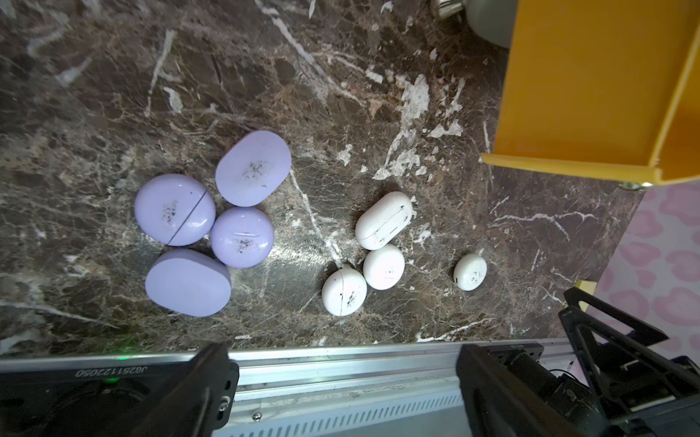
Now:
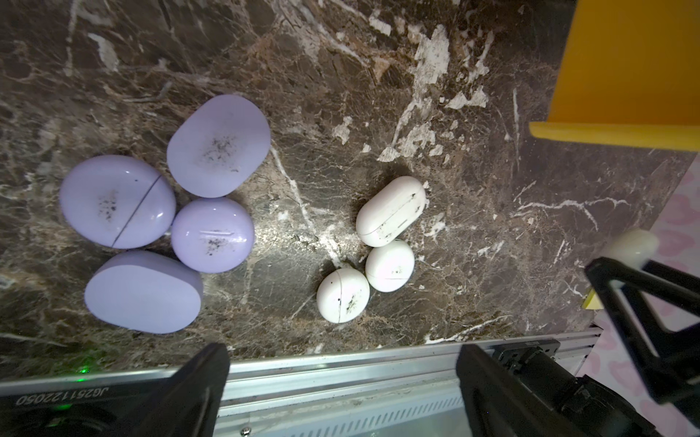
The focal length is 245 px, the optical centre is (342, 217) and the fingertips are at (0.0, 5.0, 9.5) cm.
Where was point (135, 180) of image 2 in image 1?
[190, 193]
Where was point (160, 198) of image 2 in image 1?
[206, 207]
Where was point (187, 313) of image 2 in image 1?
[220, 300]
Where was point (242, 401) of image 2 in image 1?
[254, 388]
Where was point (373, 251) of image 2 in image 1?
[369, 254]
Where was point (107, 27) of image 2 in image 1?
[176, 82]
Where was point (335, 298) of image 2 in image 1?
[338, 293]
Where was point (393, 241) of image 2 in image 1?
[386, 245]
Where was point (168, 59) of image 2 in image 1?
[217, 103]
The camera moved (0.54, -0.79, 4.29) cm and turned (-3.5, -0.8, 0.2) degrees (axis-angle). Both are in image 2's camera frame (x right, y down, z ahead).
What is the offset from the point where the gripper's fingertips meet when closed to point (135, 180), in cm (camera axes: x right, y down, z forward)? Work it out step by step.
Same point in image 1: (190, 193)
Lens distortion: small
With the camera's turn undone = (190, 193) rotated by (3.5, 0.8, -0.2) degrees = (193, 179)
Shift in x = 193 - 135 = 58 px
Pixels from centre = 193 - 342 = -149 px
Depth = (focal length * move right - pixels from centre * move ahead) / shift = (245 * 0.54 - (-149) * 4.29) / 58 = (132.3 - (-639.21)) / 58 = 771.51 / 58 = 13.3 cm
Right of the camera = (x - centre x) * depth / focal length = (135 - 342) * 13.3 / 245 = -11.2 cm
Down from the camera = (y - centre y) * depth / focal length = (180 - 217) * 13.3 / 245 = -2.0 cm
From the fingertips = (right, down, depth) - fingertips = (-11.2, -2.0, 13.3) - (0.0, 5.0, 9.5) = (-11.2, -7.0, 3.8) cm
Would closing now pinch that exact spot? no
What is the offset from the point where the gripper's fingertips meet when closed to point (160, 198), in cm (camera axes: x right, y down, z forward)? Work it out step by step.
Same point in image 1: (206, 207)
Lens distortion: small
With the camera's turn undone = (206, 207) rotated by (3.5, 0.8, -0.2) degrees = (210, 193)
Shift in x = 210 - 160 = 50 px
Pixels from centre = 210 - 342 = -132 px
Depth = (focal length * move right - pixels from centre * move ahead) / shift = (245 * 0.54 - (-132) * 4.29) / 50 = (132.3 - (-566.28)) / 50 = 698.58 / 50 = 14.0 cm
Right of the camera = (x - centre x) * depth / focal length = (160 - 342) * 14.0 / 245 = -10.4 cm
Down from the camera = (y - centre y) * depth / focal length = (198 - 217) * 14.0 / 245 = -1.1 cm
From the fingertips = (right, down, depth) - fingertips = (-10.4, -1.1, 14.0) - (0.0, 5.0, 9.5) = (-10.4, -6.1, 4.5) cm
Would closing now pinch that exact spot? no
